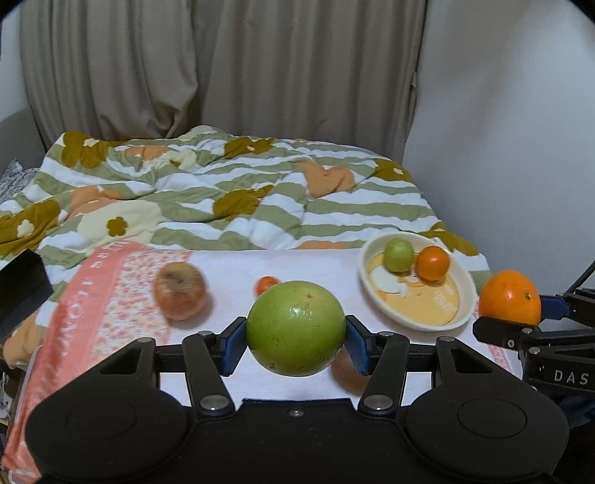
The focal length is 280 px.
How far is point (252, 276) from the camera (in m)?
0.403
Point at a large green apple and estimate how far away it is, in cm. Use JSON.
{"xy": [295, 328], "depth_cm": 12.1}
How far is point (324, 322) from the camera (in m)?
0.124
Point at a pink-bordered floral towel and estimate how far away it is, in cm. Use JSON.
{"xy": [93, 298], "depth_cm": 32.6}
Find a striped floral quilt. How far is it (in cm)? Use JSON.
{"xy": [222, 194], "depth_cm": 86.6}
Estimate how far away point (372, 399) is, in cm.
6.4
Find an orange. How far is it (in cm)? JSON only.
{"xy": [510, 298], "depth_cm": 14.2}
